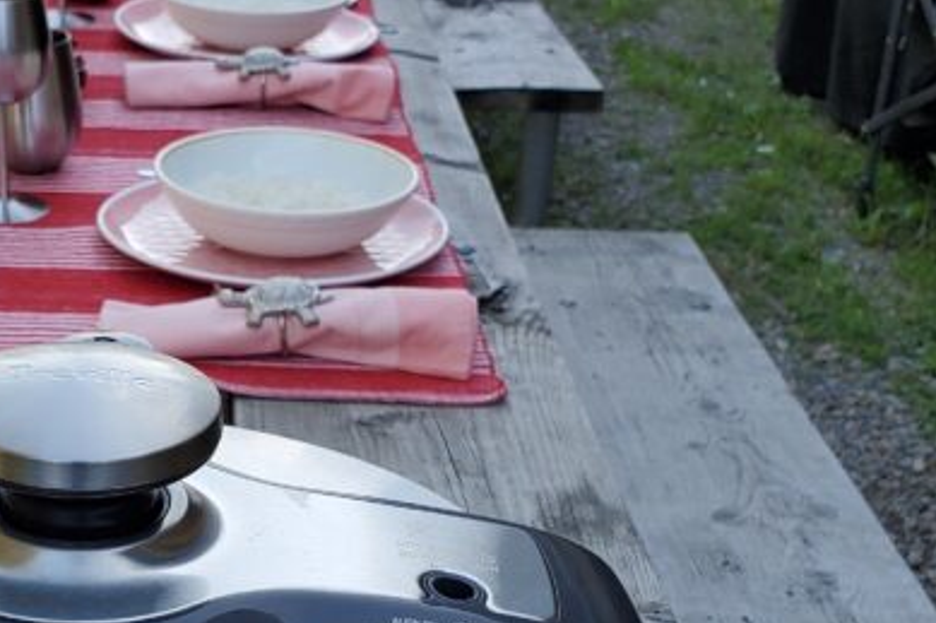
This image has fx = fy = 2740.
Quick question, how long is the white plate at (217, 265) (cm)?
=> I make the white plate at (217, 265) about 20.2 cm.
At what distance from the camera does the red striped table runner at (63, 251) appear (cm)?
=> Around 167.4 cm.
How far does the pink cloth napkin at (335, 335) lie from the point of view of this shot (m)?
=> Estimated at 1.519 m.
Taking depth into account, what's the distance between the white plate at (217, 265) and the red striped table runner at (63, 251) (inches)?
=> I'd say 4.7 in.
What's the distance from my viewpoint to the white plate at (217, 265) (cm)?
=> Roughly 159.8 cm from the viewpoint.
